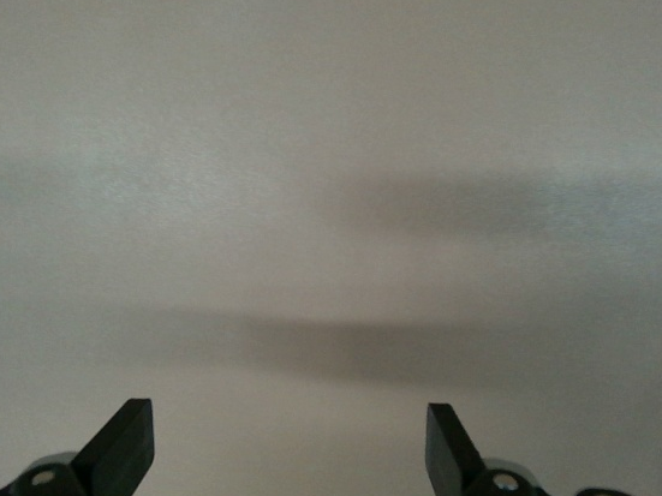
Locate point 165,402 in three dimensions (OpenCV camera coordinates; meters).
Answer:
(-0.096, 0.090, 0.266)

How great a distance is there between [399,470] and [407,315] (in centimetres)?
9.1

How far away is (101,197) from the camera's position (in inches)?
9.98

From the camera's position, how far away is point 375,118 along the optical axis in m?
0.24

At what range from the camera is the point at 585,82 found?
240 mm

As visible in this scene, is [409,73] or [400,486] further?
[400,486]

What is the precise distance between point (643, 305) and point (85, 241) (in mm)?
307

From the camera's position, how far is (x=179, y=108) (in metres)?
0.25

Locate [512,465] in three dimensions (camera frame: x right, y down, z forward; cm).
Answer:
(10.3, 12.3, 26.4)

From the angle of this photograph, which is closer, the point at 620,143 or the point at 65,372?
the point at 620,143

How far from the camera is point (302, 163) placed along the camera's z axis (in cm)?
24.8

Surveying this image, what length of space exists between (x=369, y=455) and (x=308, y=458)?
3.5 centimetres

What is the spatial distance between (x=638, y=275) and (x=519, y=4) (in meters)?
0.15

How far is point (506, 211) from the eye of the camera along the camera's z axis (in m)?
0.25

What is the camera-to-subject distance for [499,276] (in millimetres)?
252

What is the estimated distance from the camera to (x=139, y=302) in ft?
0.85

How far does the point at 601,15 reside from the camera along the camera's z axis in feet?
0.77

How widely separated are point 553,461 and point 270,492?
0.533 ft

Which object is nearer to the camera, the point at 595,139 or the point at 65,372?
the point at 595,139

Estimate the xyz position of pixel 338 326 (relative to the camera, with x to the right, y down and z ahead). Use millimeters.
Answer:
(4, 43, 258)

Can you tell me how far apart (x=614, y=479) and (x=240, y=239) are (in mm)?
249
